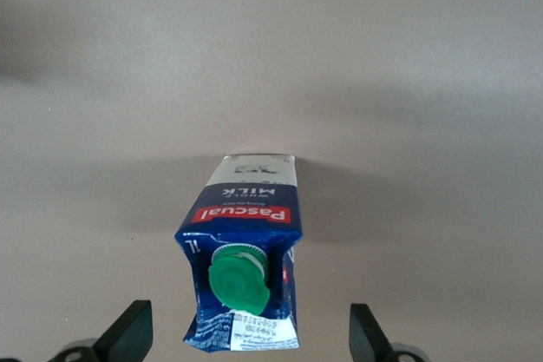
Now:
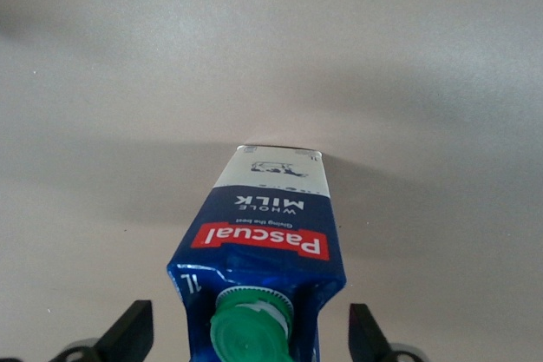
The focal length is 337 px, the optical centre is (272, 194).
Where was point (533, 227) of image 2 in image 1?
[479, 204]
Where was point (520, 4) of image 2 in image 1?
[437, 27]
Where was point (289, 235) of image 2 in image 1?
[262, 210]
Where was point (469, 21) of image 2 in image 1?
[400, 41]
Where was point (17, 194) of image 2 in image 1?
[36, 214]
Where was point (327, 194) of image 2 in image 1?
[294, 183]
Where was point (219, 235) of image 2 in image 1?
[210, 213]
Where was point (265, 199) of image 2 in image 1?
[245, 189]
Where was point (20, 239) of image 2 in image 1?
[39, 255]
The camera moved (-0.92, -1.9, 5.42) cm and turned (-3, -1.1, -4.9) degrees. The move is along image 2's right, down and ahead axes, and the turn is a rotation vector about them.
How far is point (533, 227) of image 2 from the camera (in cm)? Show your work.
In image 1: (479, 204)
Lens distortion: small
Without the rotation = (479, 204) rotated by (3, 1.1, 4.9) degrees = (487, 204)
Disparity in x = 487 - 533 = -46 px
Pixels from centre = 487 - 272 = 215 px
Depth = (focal length * move right - pixels from centre * move ahead) / disparity = (337 * (-0.92) - 215 * 5.42) / (-46) = (-310.04 - 1165.3) / (-46) = -1475.34 / (-46) = 32.1 cm
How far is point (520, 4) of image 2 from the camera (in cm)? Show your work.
In image 1: (437, 27)
Lens distortion: small
Without the rotation = (437, 27) rotated by (3, 1.1, 4.9) degrees = (465, 18)
Disparity in x = 465 - 520 = -55 px
Pixels from centre = 465 - 272 = 193 px
Depth = (focal length * move right - pixels from centre * move ahead) / disparity = (337 * (-0.92) - 193 * 5.42) / (-55) = (-310.04 - 1046.06) / (-55) = -1356.1 / (-55) = 24.7 cm
